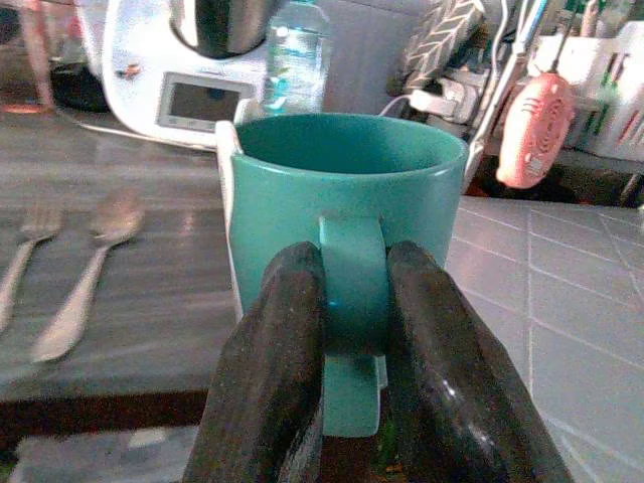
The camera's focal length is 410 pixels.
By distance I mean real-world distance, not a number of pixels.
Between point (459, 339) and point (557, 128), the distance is 23.7 inches.
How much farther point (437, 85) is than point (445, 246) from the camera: 22.8 inches.
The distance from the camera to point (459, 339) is 2.5 inches.
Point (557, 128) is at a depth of 21.9 inches.
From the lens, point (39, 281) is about 11.0 inches away.
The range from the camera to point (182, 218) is 15.5 inches.
